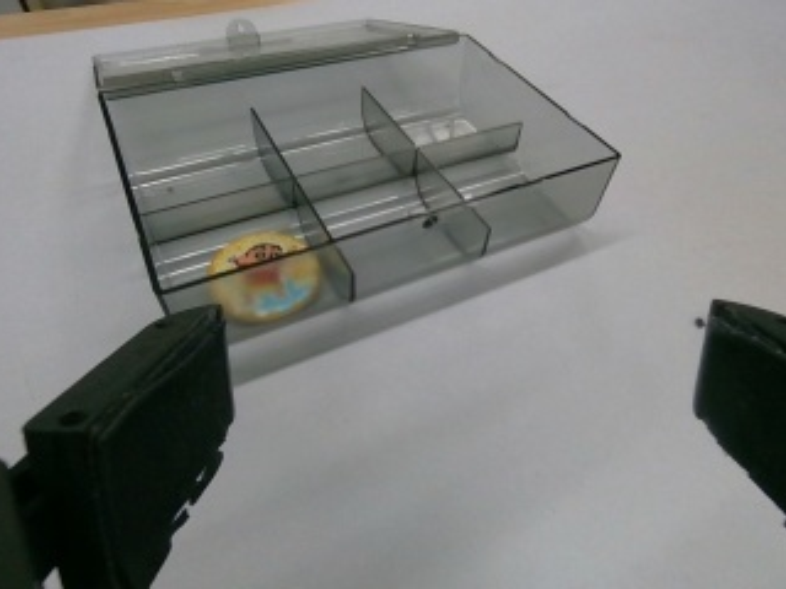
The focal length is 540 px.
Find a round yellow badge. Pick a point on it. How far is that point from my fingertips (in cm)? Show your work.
Where the fingertips would meet: pixel (453, 330), depth: about 11.4 cm
Round yellow badge: pixel (261, 293), depth: about 18.2 cm
Ahead = object depth - fingertip depth = 18.2 - 11.4 = 6.8 cm
Right of the fingertips: about -6.0 cm
Down from the fingertips: about -0.8 cm
Straight-line distance = sqrt(ahead^2 + right^2 + down^2) = sqrt(6.8^2 + (-6.0)^2 + (-0.8)^2) = 9.1 cm
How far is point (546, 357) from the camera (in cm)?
20.4
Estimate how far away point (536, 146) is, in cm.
25.9
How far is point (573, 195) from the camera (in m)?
0.220
